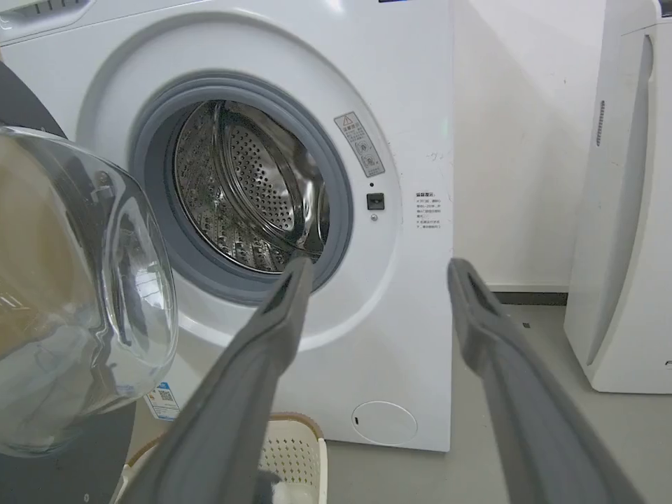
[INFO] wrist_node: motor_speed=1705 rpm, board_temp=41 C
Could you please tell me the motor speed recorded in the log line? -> 1705 rpm
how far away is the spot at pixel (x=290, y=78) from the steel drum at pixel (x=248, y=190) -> Roughly 534mm
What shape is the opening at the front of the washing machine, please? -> Round
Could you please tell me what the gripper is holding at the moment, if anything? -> The gripper isn't holding anything; its jaws are open and empty.
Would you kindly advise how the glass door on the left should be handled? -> Please swing it gently on its hinge and avoid knocking the glass bowl.
